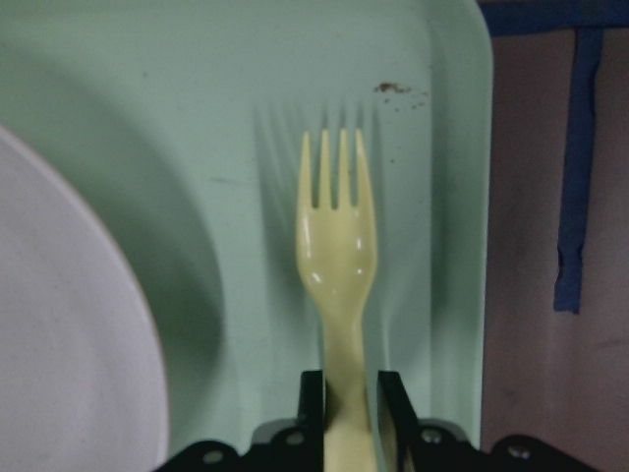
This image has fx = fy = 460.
From the end effector fingertips to the plate @ column 84, row 407 it is 94 mm.
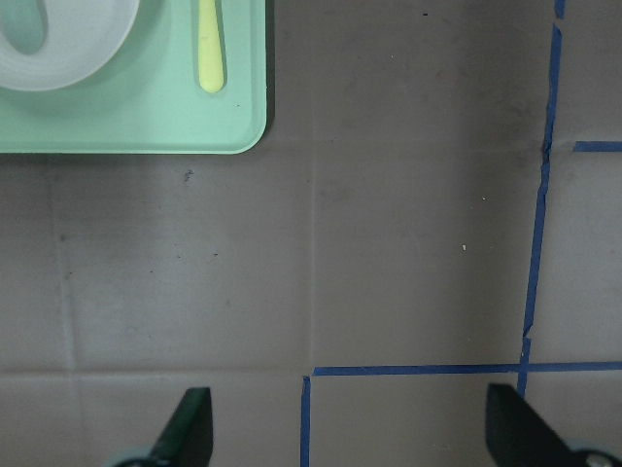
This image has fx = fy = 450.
From the end effector fingertips to the plate @ column 87, row 31 it is 407 mm.
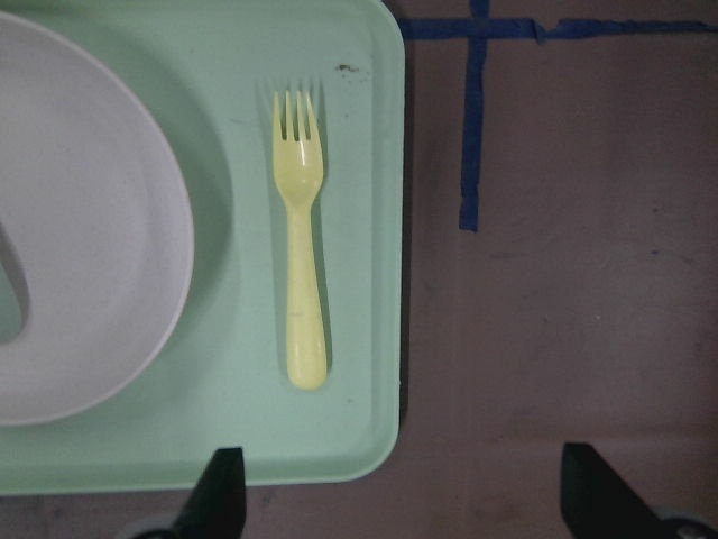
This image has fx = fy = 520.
From the end effector fingertips to the plate @ column 98, row 236 it is 198 mm.
